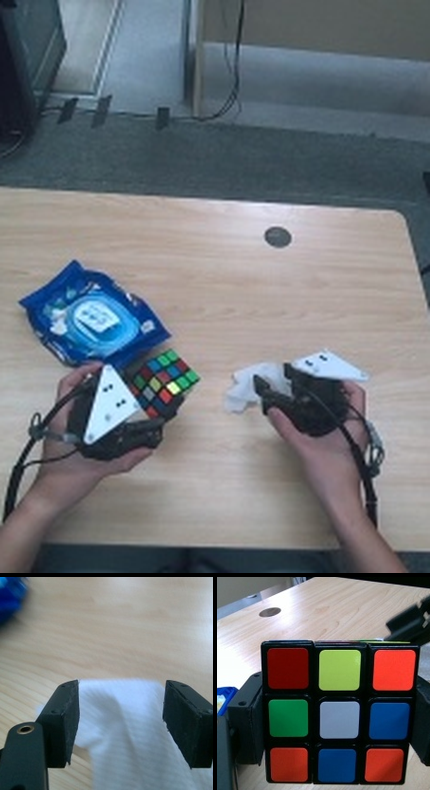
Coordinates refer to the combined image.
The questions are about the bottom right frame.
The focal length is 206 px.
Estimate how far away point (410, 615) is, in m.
0.23
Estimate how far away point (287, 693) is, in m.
0.08
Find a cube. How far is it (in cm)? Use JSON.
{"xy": [339, 712], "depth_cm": 8.1}
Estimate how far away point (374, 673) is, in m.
0.08
